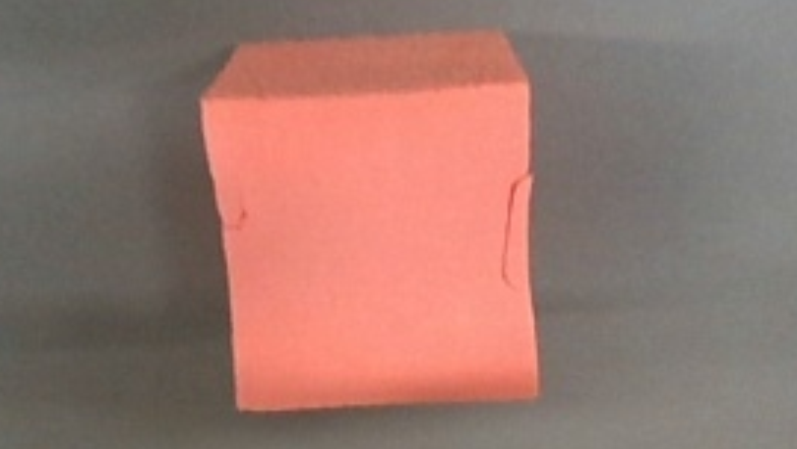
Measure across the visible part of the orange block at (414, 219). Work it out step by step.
Real span ≈ 5.9 cm
Endpoints: (221, 229), (530, 214)
Span in pixels = √((530 − 221)² + (229 − 214)²) = 309 px
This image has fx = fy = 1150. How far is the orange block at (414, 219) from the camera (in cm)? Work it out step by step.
Depth = focal length × real span ÷ span in pixels = 1150 × 5.9 ÷ 309 = 22.0 cm
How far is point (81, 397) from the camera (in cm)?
28.7
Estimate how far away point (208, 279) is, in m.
0.277
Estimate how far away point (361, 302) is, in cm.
22.2
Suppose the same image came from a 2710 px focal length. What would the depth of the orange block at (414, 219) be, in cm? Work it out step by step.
Depth = focal length × real span ÷ span in pixels = 2710 × 5.9 ÷ 309 = 51.7 cm
